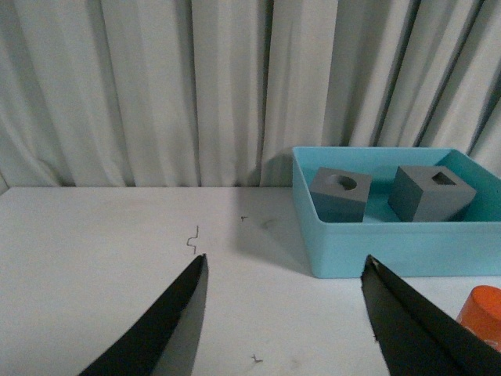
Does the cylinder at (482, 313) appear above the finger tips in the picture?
No

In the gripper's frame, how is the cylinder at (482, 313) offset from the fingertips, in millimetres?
right 213; down 178; forward 120

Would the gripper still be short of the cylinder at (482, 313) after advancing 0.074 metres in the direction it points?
Yes

